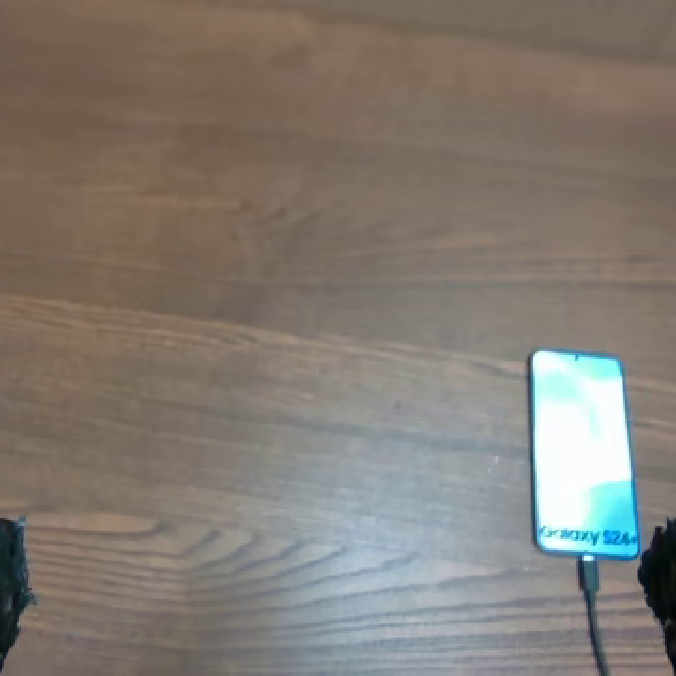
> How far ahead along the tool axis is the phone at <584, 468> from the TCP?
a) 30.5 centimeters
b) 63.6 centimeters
a
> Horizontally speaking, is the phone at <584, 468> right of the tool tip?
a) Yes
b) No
a
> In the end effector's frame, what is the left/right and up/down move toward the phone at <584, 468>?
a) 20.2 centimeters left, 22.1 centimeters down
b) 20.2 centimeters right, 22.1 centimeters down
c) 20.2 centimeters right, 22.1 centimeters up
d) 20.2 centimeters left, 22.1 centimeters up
b
